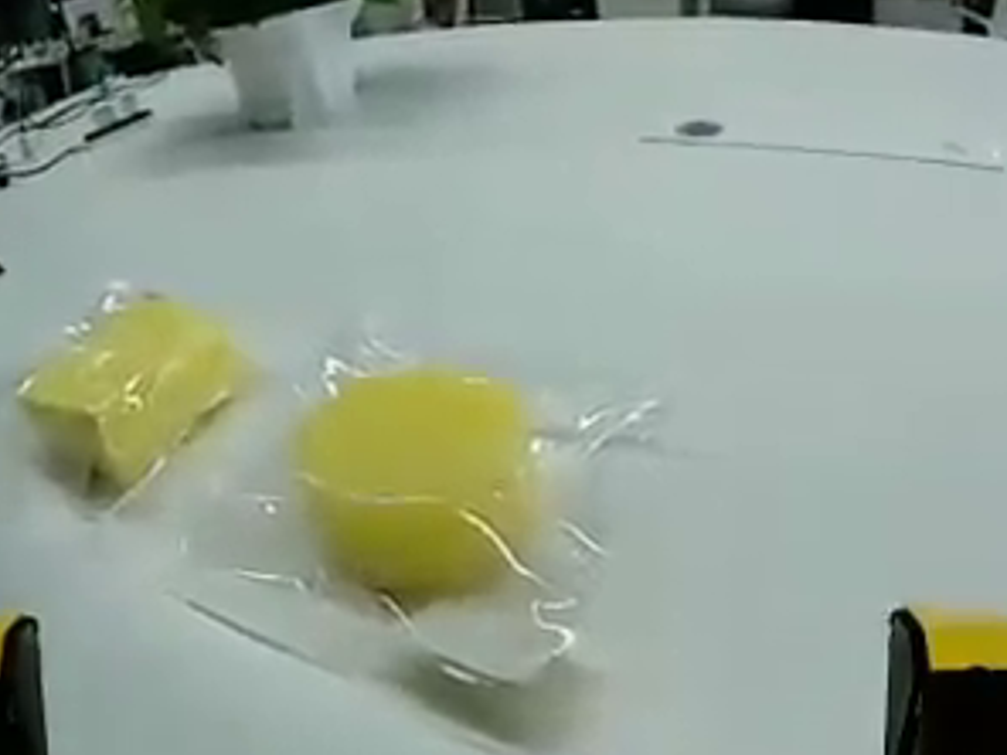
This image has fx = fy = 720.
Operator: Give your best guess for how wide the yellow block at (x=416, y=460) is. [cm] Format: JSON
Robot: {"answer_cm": 7.3}
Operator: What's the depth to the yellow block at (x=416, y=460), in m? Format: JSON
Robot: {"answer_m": 0.215}
